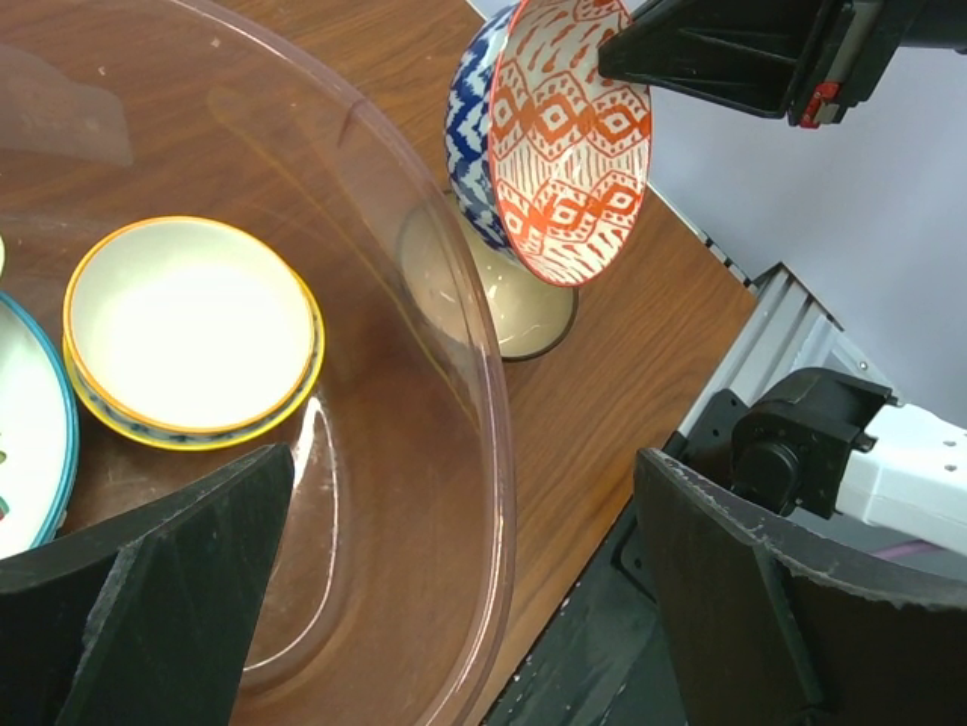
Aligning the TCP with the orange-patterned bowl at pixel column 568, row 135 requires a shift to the right.
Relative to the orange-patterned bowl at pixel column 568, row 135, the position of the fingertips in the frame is lower.
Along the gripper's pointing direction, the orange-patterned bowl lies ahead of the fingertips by 7 inches.
